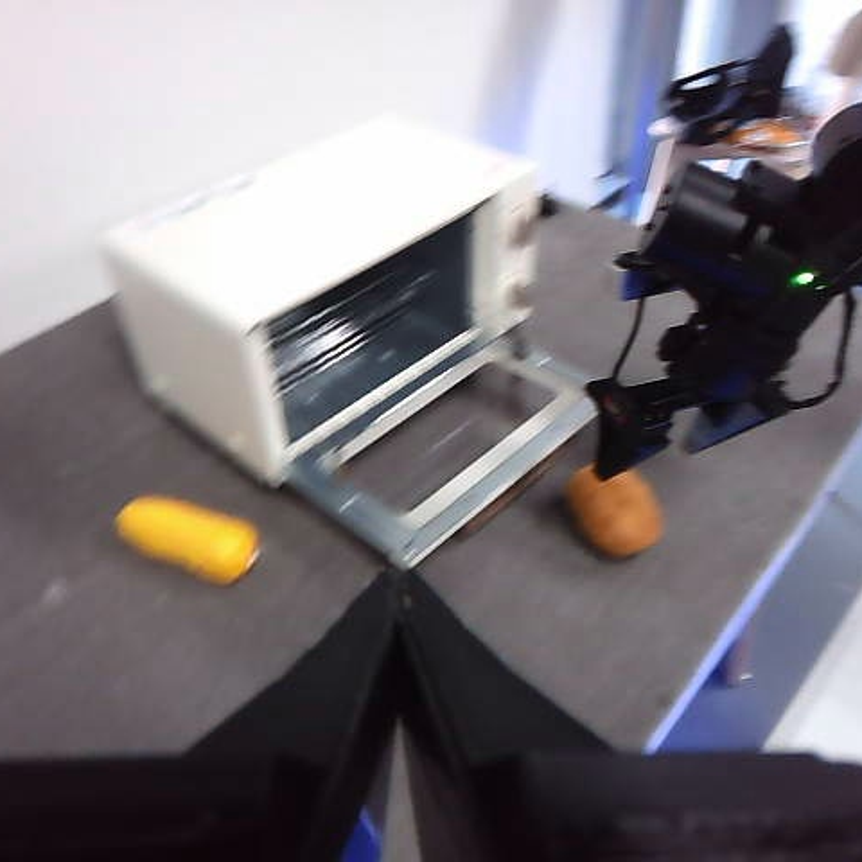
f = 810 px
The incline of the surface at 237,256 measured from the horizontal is 0 deg.
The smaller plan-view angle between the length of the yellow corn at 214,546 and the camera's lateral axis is 26 deg.
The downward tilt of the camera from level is 44 deg.
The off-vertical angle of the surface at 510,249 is 2 deg.
